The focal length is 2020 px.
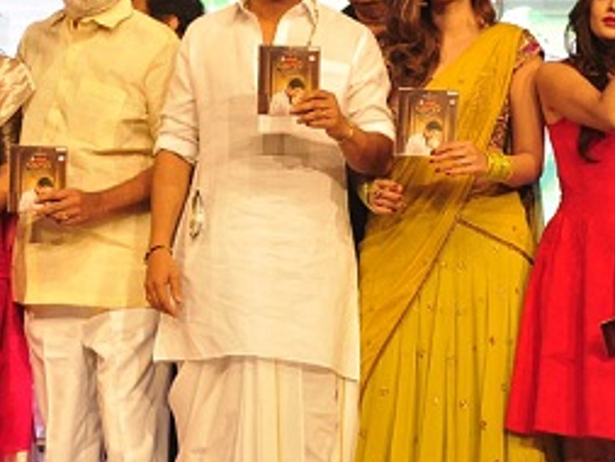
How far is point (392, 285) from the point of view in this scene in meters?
5.07

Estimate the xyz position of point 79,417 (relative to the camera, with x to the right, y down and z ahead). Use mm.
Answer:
(-609, 496, 5367)

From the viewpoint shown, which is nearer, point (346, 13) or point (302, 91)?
point (302, 91)

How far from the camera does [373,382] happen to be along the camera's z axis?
510 cm

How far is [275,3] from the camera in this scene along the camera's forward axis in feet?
16.8

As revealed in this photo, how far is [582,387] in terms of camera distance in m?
4.90

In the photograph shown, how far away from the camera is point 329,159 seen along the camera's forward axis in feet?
16.8

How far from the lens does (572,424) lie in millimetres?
4895

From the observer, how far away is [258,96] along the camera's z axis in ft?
15.8

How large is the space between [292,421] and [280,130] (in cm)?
73

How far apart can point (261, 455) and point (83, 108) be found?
1.09 meters

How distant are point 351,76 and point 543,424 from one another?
988 mm

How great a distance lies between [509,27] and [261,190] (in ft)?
2.47

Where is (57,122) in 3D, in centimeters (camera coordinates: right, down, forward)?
(-68, -29, 543)

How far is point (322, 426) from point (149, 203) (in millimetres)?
790

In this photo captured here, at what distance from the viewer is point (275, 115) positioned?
4809 millimetres

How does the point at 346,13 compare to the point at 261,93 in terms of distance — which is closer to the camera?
the point at 261,93

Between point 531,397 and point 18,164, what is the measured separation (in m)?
1.41

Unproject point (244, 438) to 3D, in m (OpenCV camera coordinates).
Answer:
(-0.16, 0.51, 4.98)

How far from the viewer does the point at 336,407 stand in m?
5.10
